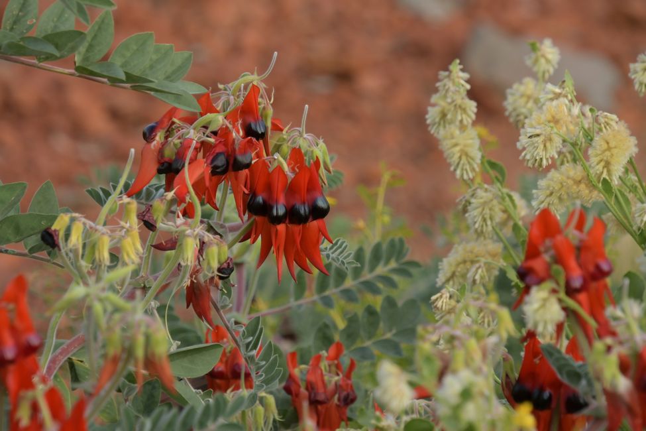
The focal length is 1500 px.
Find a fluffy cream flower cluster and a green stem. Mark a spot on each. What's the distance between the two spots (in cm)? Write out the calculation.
Fluffy cream flower cluster: at (455, 122), depth ≈ 143.2 cm
Green stem: at (116, 190), depth ≈ 114.9 cm
Difference in the image plane ≈ 29.3 cm
Depth difference = 143.2 − 114.9 = 28.3 cm
Total distance = √(difference in the image plane² + depth difference²) = √(29.3² + 28.3²) = 40.7 cm
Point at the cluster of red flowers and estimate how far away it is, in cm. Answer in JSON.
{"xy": [245, 176], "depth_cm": 126.5}
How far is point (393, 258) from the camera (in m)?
1.613
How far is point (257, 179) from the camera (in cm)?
125.1
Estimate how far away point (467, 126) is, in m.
1.440
